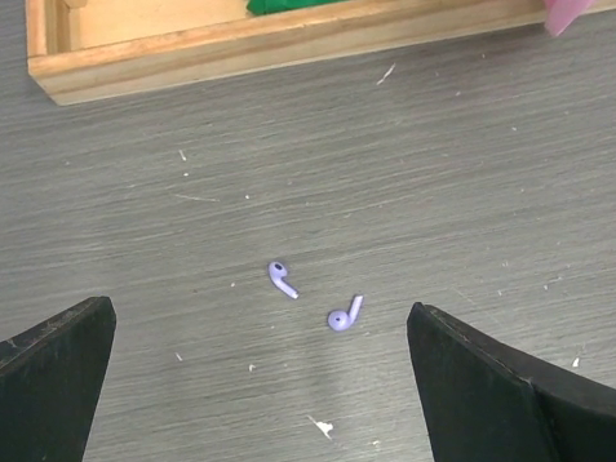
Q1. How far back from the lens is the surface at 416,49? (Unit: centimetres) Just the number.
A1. 44.7

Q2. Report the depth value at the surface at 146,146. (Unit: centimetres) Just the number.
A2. 42.3

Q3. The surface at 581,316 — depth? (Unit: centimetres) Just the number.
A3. 38.8

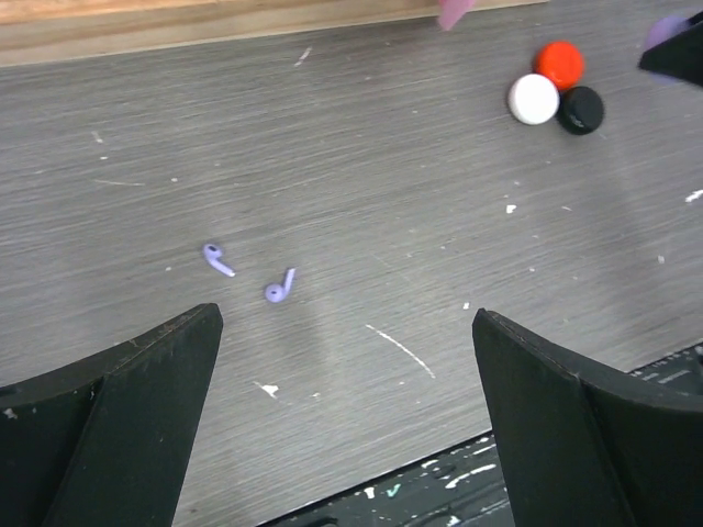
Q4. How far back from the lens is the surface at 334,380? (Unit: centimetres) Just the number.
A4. 36.3

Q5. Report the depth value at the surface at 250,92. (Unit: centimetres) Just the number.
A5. 37.1

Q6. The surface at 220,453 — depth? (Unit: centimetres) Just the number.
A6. 33.8

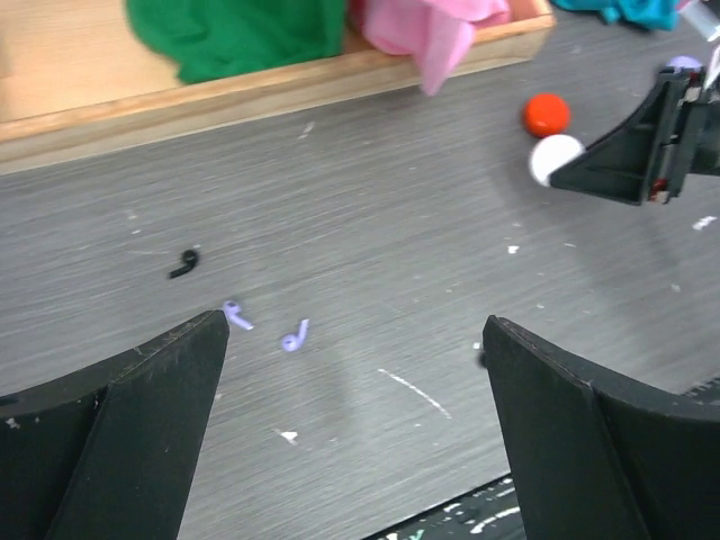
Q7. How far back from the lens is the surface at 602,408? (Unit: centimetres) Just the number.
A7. 7.7

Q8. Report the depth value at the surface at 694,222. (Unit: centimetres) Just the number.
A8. 48.6

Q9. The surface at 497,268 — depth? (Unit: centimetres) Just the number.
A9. 43.9

